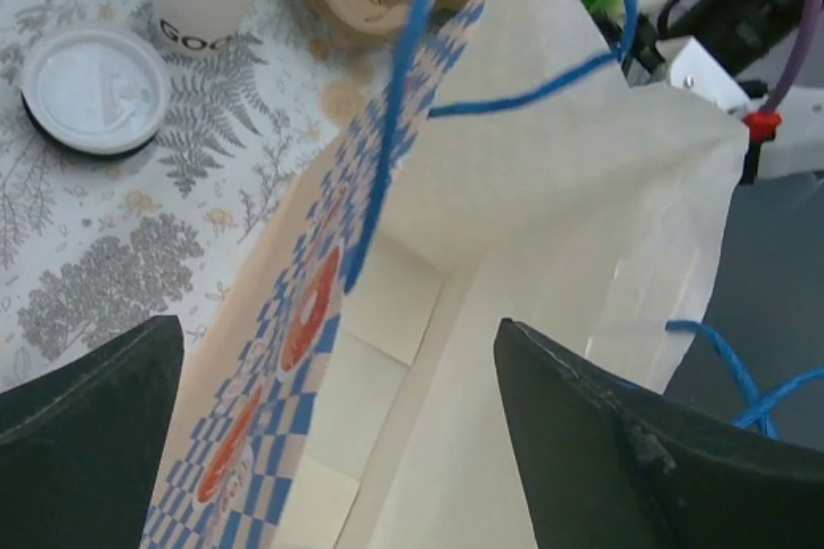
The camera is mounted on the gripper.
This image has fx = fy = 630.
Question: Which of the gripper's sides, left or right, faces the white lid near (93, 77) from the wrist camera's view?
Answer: left

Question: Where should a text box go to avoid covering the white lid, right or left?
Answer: right

